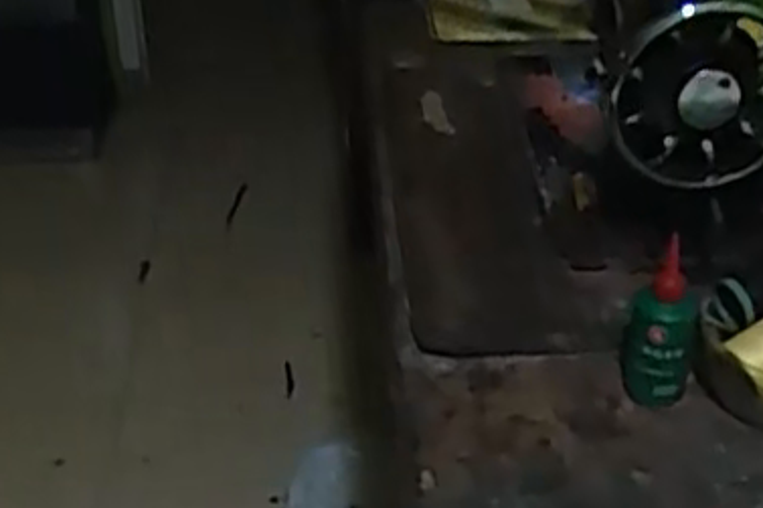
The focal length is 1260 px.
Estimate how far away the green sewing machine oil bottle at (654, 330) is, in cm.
82.3
